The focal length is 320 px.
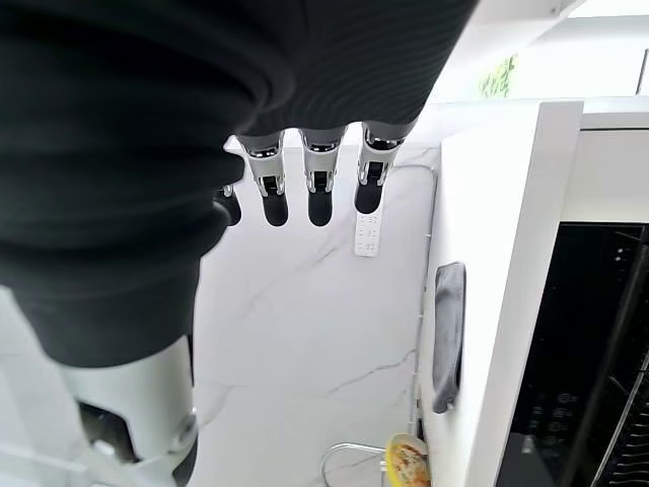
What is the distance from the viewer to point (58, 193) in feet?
0.148

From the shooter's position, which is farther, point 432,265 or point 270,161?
point 432,265

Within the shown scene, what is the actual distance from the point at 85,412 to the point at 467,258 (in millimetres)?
507

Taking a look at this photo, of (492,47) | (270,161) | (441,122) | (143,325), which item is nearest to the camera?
(143,325)

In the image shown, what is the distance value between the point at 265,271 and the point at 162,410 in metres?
0.832

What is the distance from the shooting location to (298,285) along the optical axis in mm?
886

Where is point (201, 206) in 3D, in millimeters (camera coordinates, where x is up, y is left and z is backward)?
(11, 21, -65)

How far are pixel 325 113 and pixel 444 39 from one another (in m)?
0.031

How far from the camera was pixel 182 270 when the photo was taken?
0.208ft

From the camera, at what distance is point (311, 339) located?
934 mm

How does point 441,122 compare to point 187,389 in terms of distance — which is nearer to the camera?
point 187,389

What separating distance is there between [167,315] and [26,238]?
25 millimetres

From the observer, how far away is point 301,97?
0.076m

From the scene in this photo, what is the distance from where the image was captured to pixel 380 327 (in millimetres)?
867

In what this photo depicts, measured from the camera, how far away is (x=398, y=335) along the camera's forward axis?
0.861 metres

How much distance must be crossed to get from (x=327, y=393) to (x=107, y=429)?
99.8 cm

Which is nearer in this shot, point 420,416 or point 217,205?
point 217,205

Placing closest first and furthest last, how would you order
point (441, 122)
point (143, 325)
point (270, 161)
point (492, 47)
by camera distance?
point (143, 325) → point (270, 161) → point (492, 47) → point (441, 122)

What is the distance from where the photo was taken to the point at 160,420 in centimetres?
7.0

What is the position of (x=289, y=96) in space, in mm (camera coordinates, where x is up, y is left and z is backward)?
(37, 4, -72)

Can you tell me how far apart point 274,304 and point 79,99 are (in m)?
0.898

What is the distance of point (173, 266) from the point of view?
6.1 cm

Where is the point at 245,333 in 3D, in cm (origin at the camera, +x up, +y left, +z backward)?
(-21.8, 18.4, -98.5)
